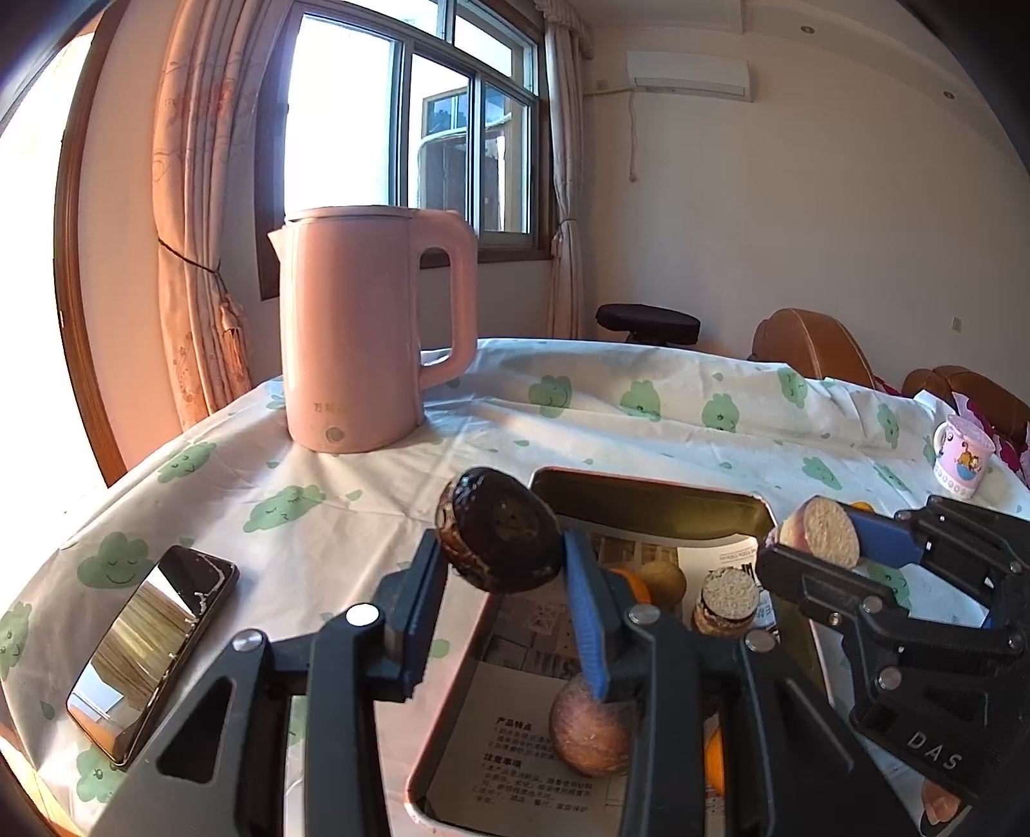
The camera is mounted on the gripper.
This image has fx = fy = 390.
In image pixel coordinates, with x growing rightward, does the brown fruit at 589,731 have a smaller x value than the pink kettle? No.
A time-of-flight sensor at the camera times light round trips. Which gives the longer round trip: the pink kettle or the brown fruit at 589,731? The pink kettle.
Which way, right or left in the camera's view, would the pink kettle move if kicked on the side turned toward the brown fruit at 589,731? Left.
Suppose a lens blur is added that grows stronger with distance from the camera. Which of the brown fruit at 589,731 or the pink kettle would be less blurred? The brown fruit.
